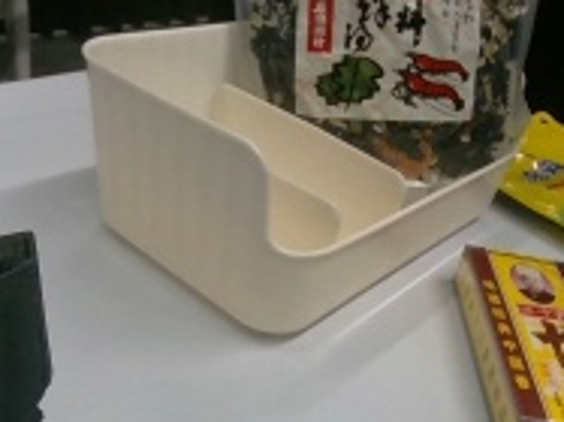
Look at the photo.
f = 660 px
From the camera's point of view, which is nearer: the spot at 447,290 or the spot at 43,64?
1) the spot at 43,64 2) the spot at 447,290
2
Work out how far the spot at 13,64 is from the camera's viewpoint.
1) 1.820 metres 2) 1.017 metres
1
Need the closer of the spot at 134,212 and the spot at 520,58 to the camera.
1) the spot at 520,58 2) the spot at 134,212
2
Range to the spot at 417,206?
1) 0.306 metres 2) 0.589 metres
1
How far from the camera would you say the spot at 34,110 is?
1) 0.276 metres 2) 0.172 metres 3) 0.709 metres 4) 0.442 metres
4
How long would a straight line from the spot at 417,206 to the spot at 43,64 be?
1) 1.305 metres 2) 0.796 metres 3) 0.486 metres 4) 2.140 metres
4
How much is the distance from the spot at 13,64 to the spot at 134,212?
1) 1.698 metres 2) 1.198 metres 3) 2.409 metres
1
